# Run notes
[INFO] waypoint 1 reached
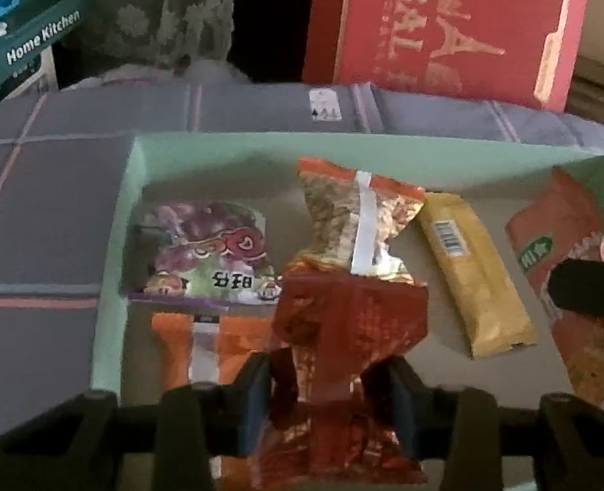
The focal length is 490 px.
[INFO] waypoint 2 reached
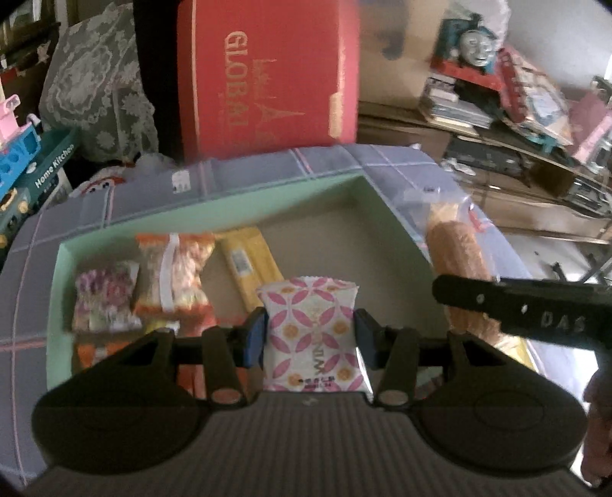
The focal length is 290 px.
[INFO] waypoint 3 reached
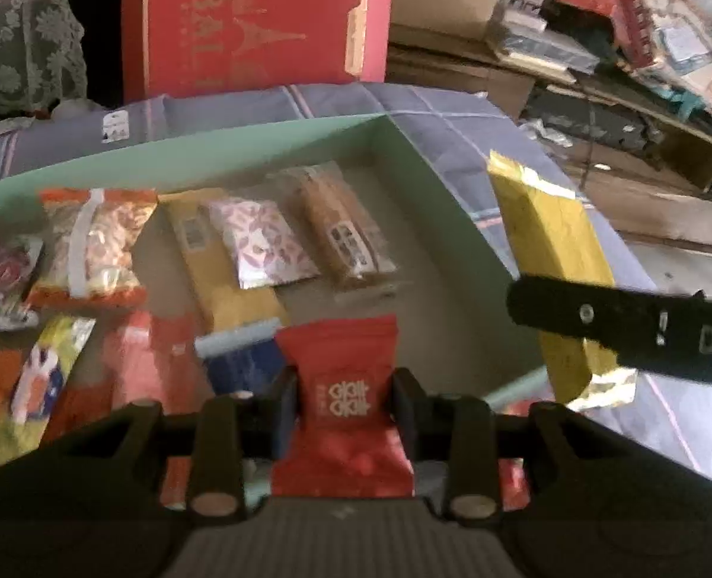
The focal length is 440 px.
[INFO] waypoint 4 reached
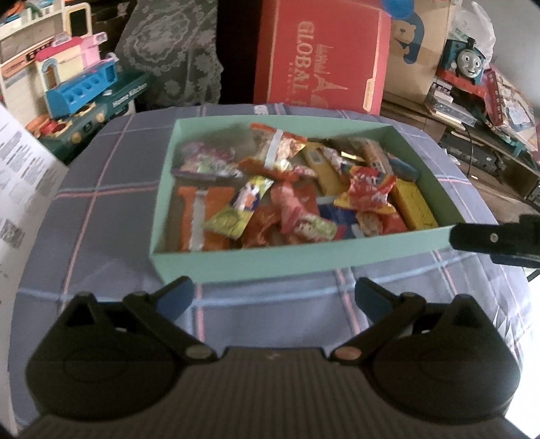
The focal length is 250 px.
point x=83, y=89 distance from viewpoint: 55 centimeters
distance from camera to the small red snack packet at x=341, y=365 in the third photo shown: 15 centimeters
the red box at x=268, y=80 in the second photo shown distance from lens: 45 centimeters
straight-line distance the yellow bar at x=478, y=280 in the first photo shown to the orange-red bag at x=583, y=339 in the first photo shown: 16 centimeters
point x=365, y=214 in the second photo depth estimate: 35 centimeters
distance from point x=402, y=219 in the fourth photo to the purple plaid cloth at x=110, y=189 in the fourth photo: 41 centimeters
